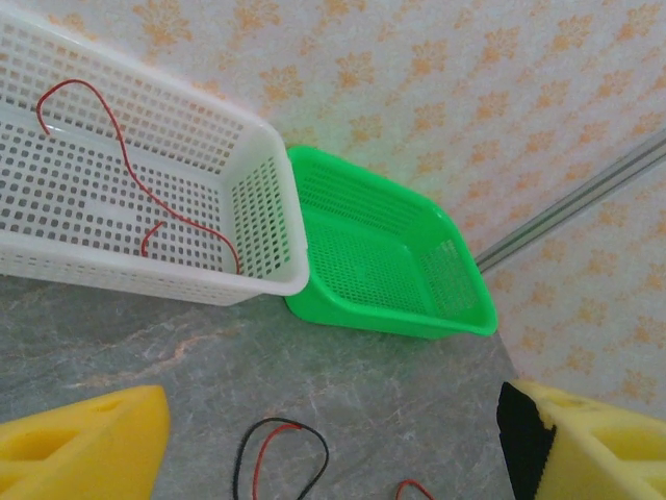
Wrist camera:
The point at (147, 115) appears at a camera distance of 476 mm.
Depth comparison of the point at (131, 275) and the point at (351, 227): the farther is the point at (351, 227).
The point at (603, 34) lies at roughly 534 mm from the camera.
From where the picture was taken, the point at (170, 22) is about 421 mm away.
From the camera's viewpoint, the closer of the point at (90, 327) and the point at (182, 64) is the point at (90, 327).
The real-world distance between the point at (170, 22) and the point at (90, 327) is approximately 315 mm.
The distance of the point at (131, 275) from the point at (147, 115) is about 225 mm.
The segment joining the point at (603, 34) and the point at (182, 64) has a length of 537 mm.
